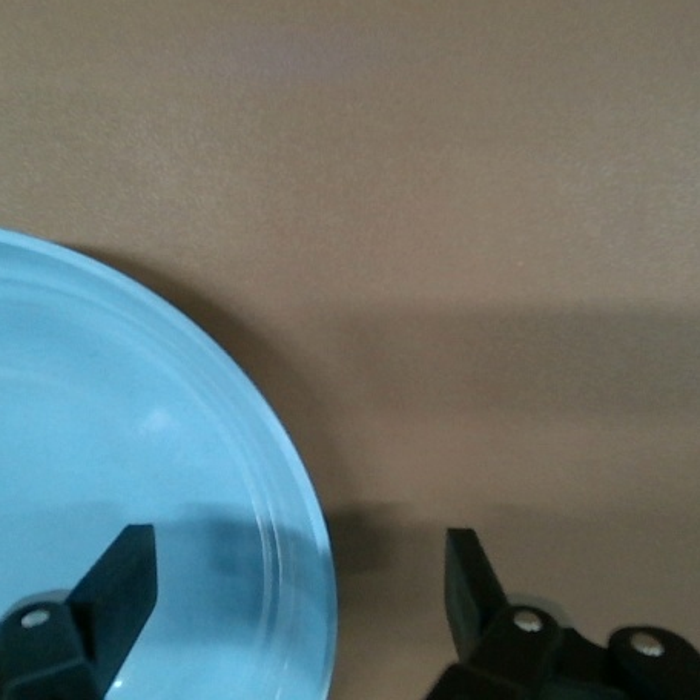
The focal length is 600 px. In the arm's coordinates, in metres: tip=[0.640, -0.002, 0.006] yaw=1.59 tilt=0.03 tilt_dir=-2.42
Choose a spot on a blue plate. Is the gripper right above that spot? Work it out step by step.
Blue plate: at (34, 453)
Going straight down, the gripper lands at: (305, 550)
Gap right in the picture ≈ -0.078 m
Gap up in the picture ≈ 0.026 m
Picture right, in the arm's axes = (cos(yaw), sin(yaw)) = (cos(1.59), sin(1.59)) = (-0.019, 1.000)
Picture up, in the arm's axes = (-sin(yaw), cos(yaw)) = (-1.000, -0.019)
Move = gap right * picture right + gap up * picture up = -0.078 * (-0.019, 1.000) + 0.026 * (-1.000, -0.019) = (-0.025, -0.078) m
Target = tip + move = (0.640, -0.002) + (-0.025, -0.078) = (0.615, -0.080) m
Distance to move = sqrt((-0.025)^2 + (-0.078)^2) = 0.082 m
Lined up (within 0.02 m)? 0.082 >= 0.02, so no
